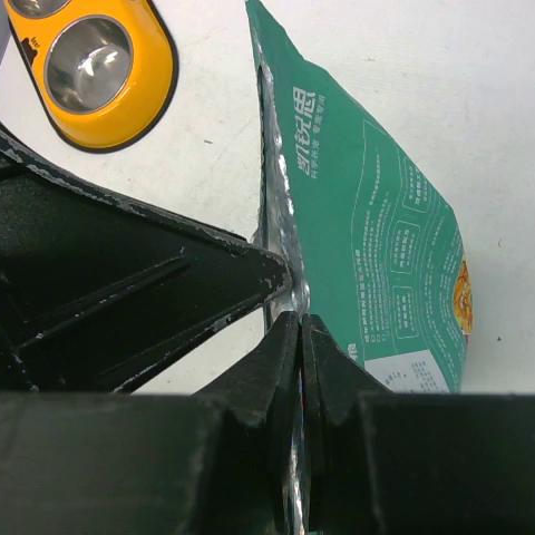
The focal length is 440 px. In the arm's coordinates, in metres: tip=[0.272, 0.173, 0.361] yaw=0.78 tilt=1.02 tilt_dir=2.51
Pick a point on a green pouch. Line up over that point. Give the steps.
Green pouch: pixel (367, 234)
Spot straight below the gripper: (382, 323)
Gap right in the picture ≈ 0.017 m, after correcting for the viewing angle (in raw pixels, the point is left of the landing spot)
Gap up in the picture ≈ 0.041 m
Picture right, in the arm's axes = (cos(yaw), sin(yaw)) = (cos(0.78), sin(0.78)) = (0.711, 0.703)
Picture up, in the arm's axes = (-sin(yaw), cos(yaw)) = (-0.703, 0.711)
Move = gap right × picture right + gap up × picture up = 0.017 × (0.711, 0.703) + 0.041 × (-0.703, 0.711) = (-0.017, 0.041) m
New position = tip + move = (0.272, 0.173) + (-0.017, 0.041) = (0.255, 0.214) m
Length of the move = √((-0.017)² + 0.041²) = 0.044 m
Lined up already (within 0.02 m)? 0.044 ≥ 0.02, so no
